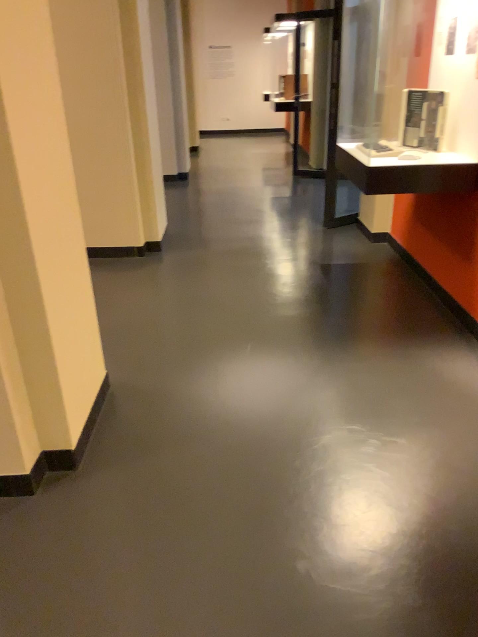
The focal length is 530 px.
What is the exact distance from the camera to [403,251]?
165 inches

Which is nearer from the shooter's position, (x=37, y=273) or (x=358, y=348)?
(x=37, y=273)

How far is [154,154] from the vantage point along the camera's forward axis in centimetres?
432

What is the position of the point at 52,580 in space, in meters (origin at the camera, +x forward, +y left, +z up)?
(1.57, 0.56, -0.80)

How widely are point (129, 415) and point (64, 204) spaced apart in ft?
3.10

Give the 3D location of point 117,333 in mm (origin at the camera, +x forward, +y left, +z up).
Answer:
(3059, 703, -127)

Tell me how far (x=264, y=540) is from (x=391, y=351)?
4.64 feet

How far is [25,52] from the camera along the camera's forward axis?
1.60 m

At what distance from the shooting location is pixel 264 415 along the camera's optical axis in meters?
2.30

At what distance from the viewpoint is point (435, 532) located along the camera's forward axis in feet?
5.55

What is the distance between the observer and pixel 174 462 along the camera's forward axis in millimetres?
2037

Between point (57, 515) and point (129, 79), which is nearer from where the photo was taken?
point (57, 515)

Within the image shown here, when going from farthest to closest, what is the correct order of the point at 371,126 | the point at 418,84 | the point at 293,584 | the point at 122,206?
1. the point at 371,126
2. the point at 122,206
3. the point at 418,84
4. the point at 293,584

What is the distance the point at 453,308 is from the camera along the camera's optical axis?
3189mm

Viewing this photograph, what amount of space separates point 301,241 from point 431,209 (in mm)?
1301

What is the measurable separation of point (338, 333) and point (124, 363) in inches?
46.9

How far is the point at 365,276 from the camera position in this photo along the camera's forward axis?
3.78m

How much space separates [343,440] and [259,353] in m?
0.80

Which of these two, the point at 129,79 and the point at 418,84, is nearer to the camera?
the point at 418,84

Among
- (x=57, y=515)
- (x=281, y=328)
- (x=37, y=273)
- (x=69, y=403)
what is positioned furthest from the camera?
(x=281, y=328)

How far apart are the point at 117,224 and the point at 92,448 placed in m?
2.50

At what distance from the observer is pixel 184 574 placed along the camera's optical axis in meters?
1.57

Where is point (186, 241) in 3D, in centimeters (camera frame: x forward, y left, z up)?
(466, 45, 62)
